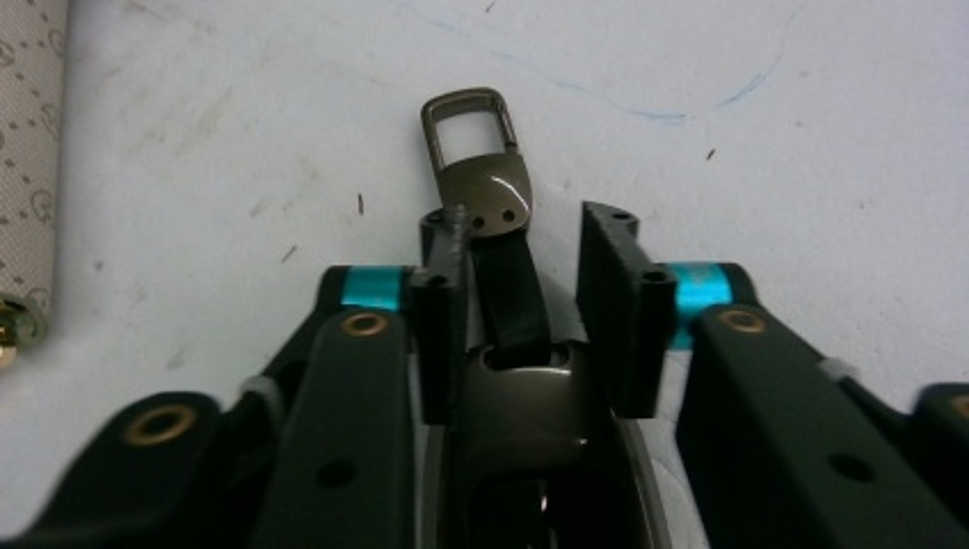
- Is the dark metal clasp at (483,181) small enough across to fit a 4 centimetres opening? Yes or no?
- Yes.
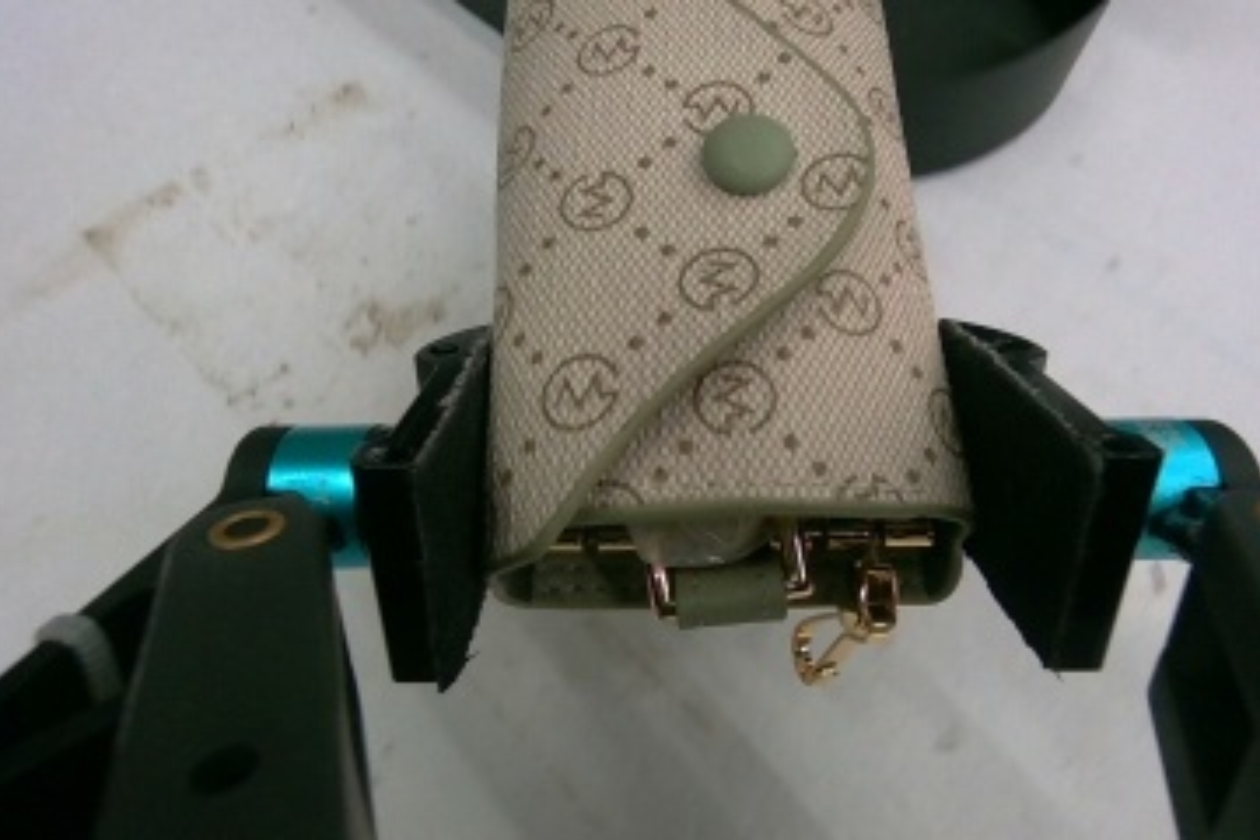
- Is the green snap button at (747,145) small enough across to fit a 2.3 centimetres opening? Yes or no?
- Yes.
